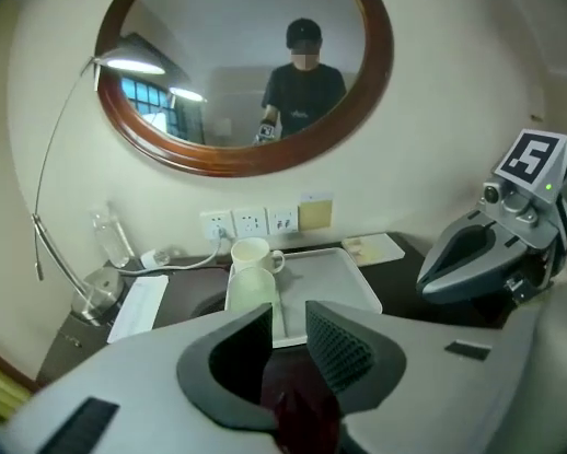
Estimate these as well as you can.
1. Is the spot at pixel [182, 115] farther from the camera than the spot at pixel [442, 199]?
no
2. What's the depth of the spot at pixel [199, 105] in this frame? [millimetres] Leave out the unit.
301
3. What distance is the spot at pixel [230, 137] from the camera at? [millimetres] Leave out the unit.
348
